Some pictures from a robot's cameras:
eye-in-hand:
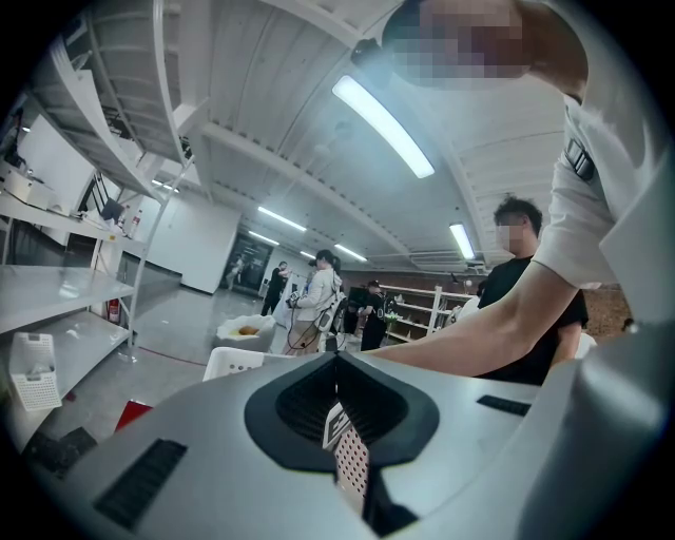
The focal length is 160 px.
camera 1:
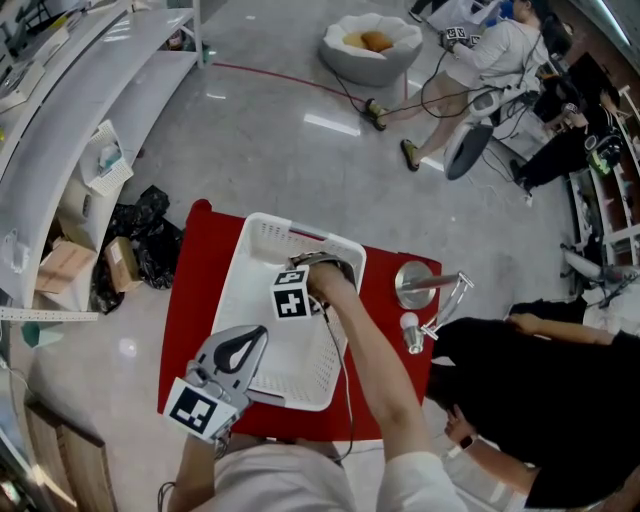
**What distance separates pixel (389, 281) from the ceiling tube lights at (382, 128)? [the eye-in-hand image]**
4.55 m

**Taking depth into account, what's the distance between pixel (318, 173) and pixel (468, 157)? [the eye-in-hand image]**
2.18 m

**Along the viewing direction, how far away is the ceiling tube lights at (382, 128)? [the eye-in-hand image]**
1.08 m

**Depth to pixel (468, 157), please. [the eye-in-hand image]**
1.27 m

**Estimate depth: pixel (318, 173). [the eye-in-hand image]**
2.45 m

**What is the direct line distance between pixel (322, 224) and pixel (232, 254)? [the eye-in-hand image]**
3.26 m

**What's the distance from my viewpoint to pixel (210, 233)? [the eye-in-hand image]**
4.36 m

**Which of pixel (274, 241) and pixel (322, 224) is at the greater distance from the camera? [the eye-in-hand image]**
pixel (274, 241)

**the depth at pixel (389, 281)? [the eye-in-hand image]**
5.12 m

